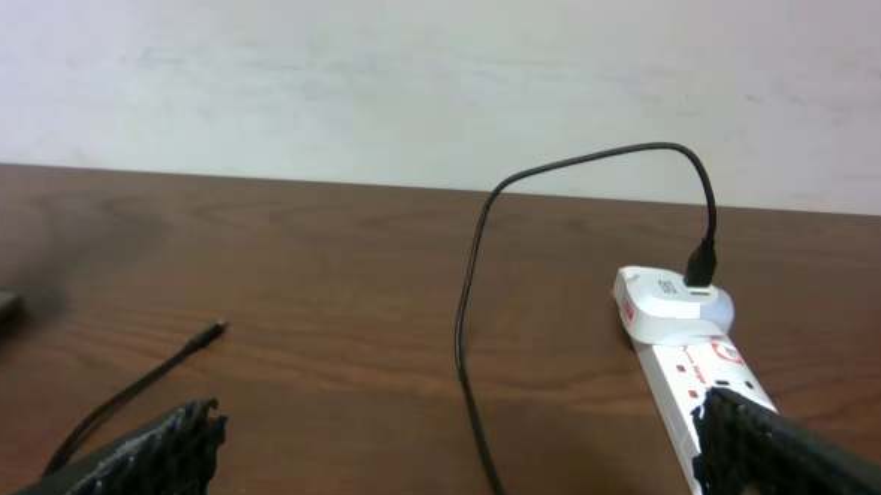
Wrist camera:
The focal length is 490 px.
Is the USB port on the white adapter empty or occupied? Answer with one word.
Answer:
Occupied
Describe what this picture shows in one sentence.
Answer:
A black cable is plugged into a white adapter on a white power strip lying on a brown wooden surface, with a cable end lying to the left and dark gripper fingers at the bottom edge.
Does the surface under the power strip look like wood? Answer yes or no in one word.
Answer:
Yes
How long is a straight line from the fingertips to the socket near [688, 350]?
Answer:
Estimated at 28.7 cm.
